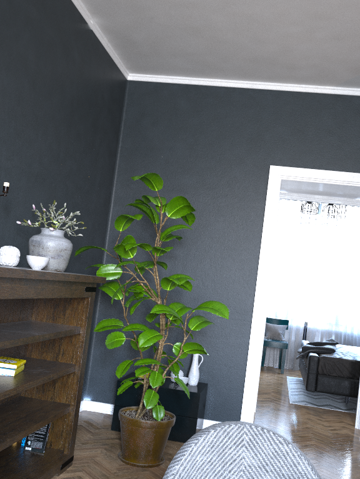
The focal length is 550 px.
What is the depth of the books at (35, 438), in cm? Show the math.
Edges: (50, 423), (43, 453)
Physical size ≈ 18.7 cm
Size in pixels = sqrt((50 - 43)^2 + (453 - 423)^2) = 31 px
Depth = focal length * physical size / size in pixels = 550 * 18.7 / 31 = 331.8 cm
